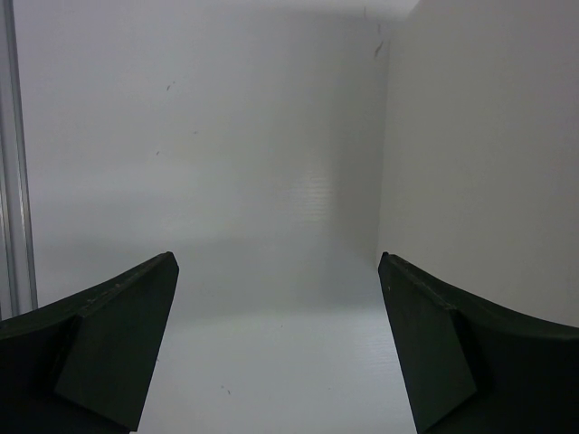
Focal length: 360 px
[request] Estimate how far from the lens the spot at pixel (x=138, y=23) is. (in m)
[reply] 0.336
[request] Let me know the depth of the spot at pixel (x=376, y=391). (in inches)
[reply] 14.6
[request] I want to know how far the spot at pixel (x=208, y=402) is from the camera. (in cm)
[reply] 35.6
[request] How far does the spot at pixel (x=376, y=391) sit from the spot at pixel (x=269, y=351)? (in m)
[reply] 0.123
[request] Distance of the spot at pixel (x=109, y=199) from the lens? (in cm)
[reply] 34.0
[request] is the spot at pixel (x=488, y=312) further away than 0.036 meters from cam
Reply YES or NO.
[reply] YES.
